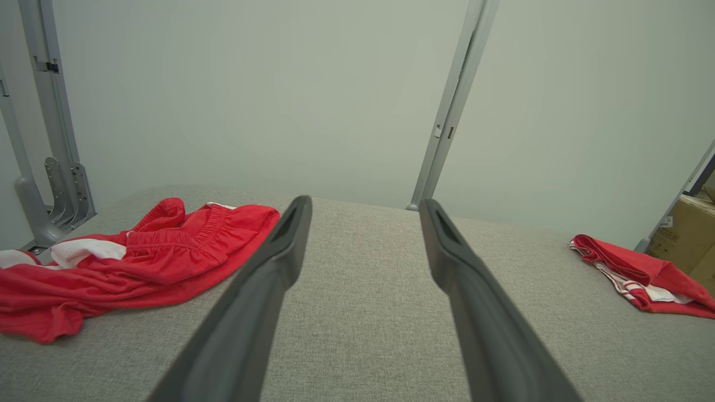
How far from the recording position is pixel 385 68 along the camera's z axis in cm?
64.0

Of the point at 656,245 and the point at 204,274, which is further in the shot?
the point at 656,245

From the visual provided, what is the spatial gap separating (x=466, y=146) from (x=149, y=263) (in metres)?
0.718

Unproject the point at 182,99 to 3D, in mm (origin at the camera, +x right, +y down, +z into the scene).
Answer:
(-373, -200, 571)

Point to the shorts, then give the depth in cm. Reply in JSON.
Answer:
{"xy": [140, 256], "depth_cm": 23.7}

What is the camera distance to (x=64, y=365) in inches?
7.07

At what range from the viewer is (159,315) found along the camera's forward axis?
0.744 feet

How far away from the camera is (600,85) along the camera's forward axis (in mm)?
675

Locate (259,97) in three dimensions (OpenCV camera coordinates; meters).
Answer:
(-0.220, -0.213, 0.608)

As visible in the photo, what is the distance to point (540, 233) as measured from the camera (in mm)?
514

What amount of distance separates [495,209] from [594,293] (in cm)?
46.0

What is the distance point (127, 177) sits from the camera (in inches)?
24.65

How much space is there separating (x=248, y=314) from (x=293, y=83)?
0.623 metres

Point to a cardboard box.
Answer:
(690,235)

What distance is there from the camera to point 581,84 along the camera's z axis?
673 millimetres

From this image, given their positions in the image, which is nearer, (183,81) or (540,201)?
(183,81)

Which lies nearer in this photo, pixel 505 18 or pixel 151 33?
pixel 151 33

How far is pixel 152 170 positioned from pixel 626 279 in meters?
0.933

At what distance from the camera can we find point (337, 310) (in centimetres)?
26.6
